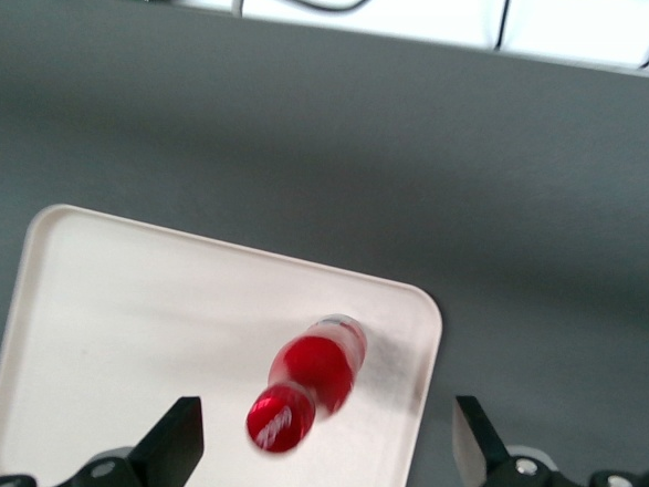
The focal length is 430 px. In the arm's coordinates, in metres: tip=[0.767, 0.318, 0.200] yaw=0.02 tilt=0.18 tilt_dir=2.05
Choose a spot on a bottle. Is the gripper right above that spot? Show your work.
Bottle: at (314, 371)
Spot straight below the gripper: (354, 339)
Error right in the picture ≈ -0.018 m
Error up in the picture ≈ -0.009 m
Picture right, in the arm's axes = (cos(yaw), sin(yaw)) = (cos(0.02), sin(0.02)) = (1.000, 0.020)
Picture up, in the arm's axes = (-sin(yaw), cos(yaw)) = (-0.020, 1.000)
Move = error right × picture right + error up × picture up = -0.018 × (1.000, 0.020) + (-0.009) × (-0.020, 1.000) = (-0.018, -0.009) m
New position = tip + move = (0.767, 0.318) + (-0.018, -0.009) = (0.749, 0.309) m
Distance to move = √((-0.018)² + (-0.009)²) = 0.02012 m
Lined up (within 0.02 m)? 0.02012 ≥ 0.02, so no
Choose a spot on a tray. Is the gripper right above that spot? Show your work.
Tray: at (135, 315)
Spot straight below the gripper: (354, 339)
Error right in the picture ≈ -0.205 m
Error up in the picture ≈ 0.010 m
Picture right, in the arm's axes = (cos(yaw), sin(yaw)) = (cos(0.02), sin(0.02)) = (1.000, 0.020)
Picture up, in the arm's axes = (-sin(yaw), cos(yaw)) = (-0.020, 1.000)
Move = error right × picture right + error up × picture up = -0.205 × (1.000, 0.020) + 0.010 × (-0.020, 1.000) = (-0.205, 0.006) m
New position = tip + move = (0.767, 0.318) + (-0.205, 0.006) = (0.562, 0.324) m
Distance to move = √((-0.205)² + 0.006²) = 0.205 m
Lined up (within 0.02 m)? 0.205 ≥ 0.02, so no
